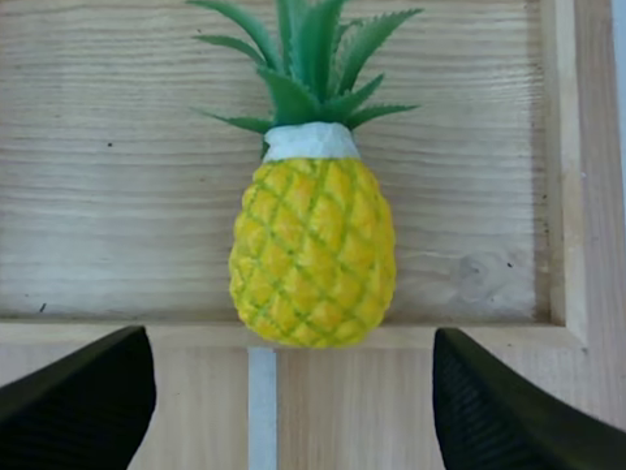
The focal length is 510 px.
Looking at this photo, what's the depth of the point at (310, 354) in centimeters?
approx. 21.8 centimetres
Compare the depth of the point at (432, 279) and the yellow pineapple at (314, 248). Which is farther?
the point at (432, 279)
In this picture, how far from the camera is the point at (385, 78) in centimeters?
approx. 21.2 centimetres
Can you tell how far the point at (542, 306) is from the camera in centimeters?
approx. 20.3 centimetres
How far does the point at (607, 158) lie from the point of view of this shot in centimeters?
approx. 21.2 centimetres
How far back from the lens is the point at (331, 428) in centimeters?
approx. 21.6 centimetres
